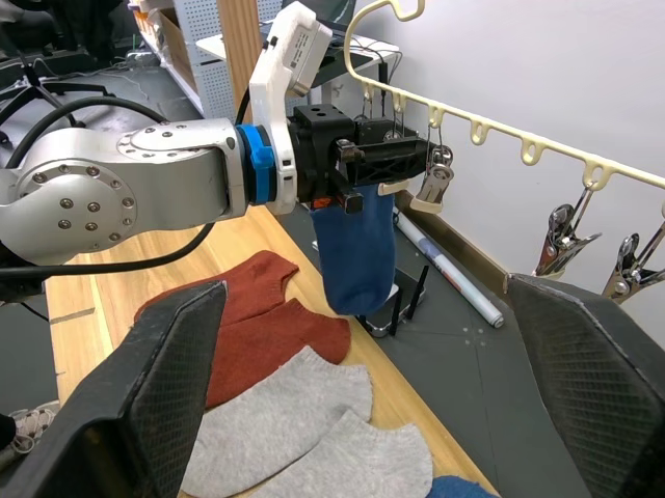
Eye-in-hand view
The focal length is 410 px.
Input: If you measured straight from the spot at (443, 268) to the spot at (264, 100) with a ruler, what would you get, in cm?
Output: 109.4
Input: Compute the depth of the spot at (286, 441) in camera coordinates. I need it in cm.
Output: 36.9
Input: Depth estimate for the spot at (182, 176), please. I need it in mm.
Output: 222
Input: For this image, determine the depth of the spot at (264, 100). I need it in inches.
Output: 9.5
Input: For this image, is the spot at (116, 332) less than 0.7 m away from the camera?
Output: yep
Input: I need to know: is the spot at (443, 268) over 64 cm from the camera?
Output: yep
